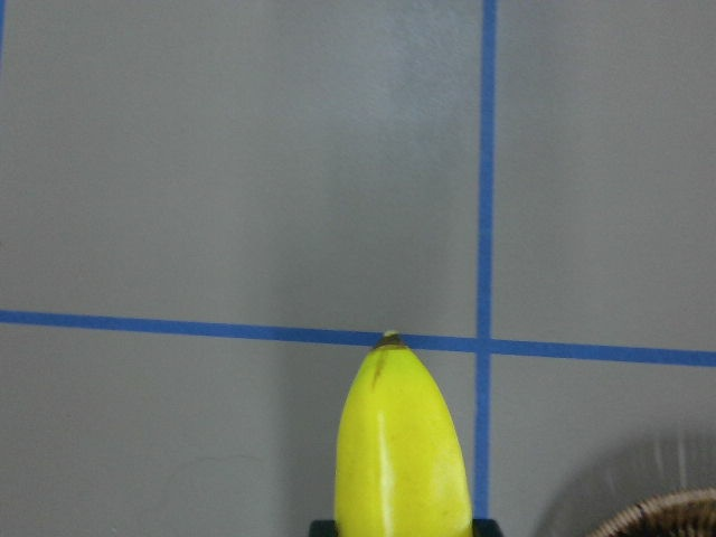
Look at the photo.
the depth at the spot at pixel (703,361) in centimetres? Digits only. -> 34.6
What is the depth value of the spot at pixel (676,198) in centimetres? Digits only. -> 35.4
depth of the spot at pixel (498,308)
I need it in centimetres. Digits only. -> 36.5
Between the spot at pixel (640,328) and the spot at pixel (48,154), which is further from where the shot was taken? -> spot at pixel (48,154)
